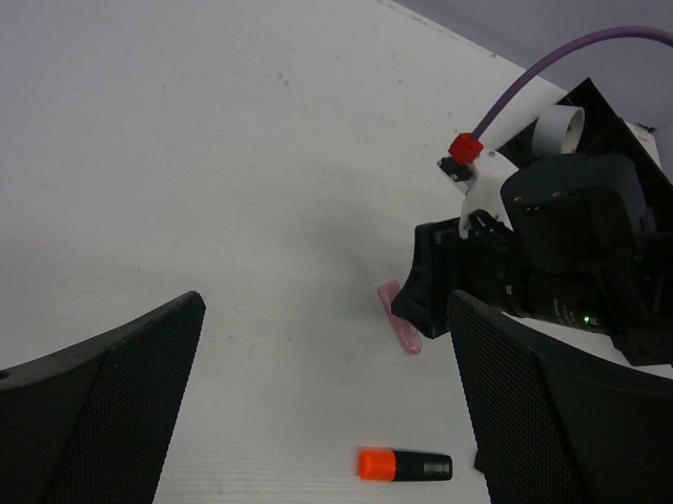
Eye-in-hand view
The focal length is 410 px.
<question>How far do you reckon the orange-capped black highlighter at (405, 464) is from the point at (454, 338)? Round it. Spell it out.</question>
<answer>thirty-one centimetres</answer>
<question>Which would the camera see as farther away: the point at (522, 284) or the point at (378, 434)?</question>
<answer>the point at (378, 434)</answer>
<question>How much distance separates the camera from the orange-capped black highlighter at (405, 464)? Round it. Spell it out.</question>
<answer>thirty-nine centimetres</answer>
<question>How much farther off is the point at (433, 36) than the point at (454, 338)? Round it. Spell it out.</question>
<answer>fifty-one centimetres</answer>
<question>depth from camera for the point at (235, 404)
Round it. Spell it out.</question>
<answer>thirty-six centimetres</answer>
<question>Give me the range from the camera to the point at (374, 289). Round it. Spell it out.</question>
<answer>forty-six centimetres</answer>
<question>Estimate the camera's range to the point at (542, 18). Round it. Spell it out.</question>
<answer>sixty-eight centimetres</answer>
